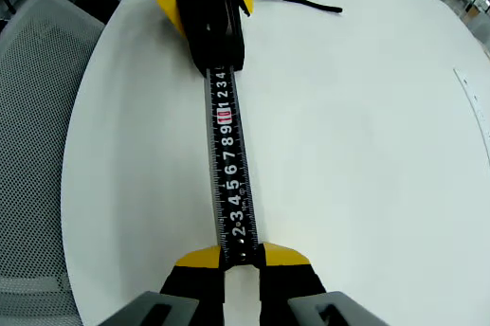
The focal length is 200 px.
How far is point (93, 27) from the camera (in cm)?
21.3
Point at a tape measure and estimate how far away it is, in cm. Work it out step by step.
Pixel: (231, 187)
Opposite edges: (210, 169), (247, 164)
Span in the image = sqrt((247 - 210)^2 + (169 - 164)^2) = 37 px
Real span ≈ 2.4 cm
Distance = focal length * real span / span in the image = 200 * 2.4 / 37 = 13.0 cm
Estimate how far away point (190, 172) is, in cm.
14.3
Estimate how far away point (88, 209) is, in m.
0.136
